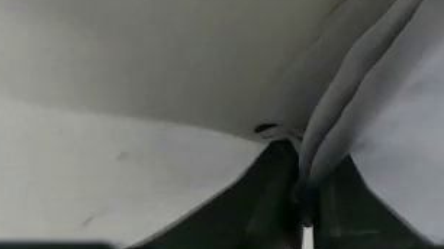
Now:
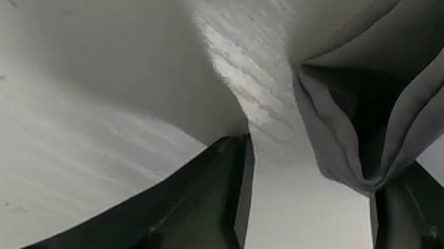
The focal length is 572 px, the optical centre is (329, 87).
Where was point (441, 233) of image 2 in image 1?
on the gripper
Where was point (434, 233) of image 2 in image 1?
on the gripper
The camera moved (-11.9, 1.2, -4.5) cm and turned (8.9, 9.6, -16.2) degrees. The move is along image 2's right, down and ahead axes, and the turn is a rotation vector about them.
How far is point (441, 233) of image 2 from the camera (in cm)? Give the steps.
Same point in image 1: it moves with the camera, so can't triangulate
Depth by eye ≈ 8.5 cm
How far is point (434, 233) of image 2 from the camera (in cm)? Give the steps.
Same point in image 1: it moves with the camera, so can't triangulate
Depth by eye ≈ 8.5 cm
